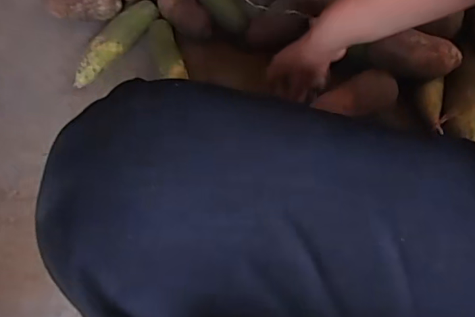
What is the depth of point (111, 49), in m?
0.805
